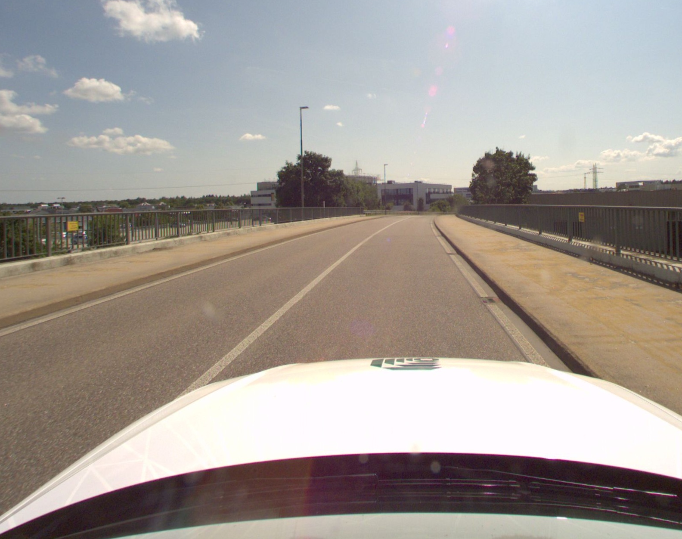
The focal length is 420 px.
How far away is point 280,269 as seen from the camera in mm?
9976

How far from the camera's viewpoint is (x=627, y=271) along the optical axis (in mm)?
6816

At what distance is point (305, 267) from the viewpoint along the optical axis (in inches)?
389

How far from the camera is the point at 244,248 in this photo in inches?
531

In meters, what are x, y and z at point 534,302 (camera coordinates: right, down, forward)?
(2.60, 0.45, 5.43)

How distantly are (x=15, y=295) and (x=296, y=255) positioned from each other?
643 cm

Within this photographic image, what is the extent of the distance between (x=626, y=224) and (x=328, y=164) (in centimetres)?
4496

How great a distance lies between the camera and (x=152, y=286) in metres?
8.29

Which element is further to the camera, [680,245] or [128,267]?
[128,267]

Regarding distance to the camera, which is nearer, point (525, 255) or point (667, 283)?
point (667, 283)

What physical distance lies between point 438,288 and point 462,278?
94 centimetres

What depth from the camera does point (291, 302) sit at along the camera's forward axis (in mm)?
6692

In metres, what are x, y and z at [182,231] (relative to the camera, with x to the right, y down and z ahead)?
(-5.36, -1.35, 15.27)

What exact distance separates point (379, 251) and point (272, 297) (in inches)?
250

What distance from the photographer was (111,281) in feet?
26.6

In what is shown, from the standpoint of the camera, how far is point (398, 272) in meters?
8.87

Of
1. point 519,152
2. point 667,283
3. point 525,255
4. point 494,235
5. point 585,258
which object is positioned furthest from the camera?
point 519,152

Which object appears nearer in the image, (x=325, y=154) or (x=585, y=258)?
(x=585, y=258)

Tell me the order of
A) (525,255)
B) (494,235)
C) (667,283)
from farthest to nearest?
(494,235) → (525,255) → (667,283)

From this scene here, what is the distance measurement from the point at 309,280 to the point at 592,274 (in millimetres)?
5157

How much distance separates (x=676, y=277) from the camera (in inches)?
221

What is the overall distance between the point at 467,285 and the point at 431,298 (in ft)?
4.12

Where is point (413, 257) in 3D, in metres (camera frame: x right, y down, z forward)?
(1.99, -0.33, 11.30)
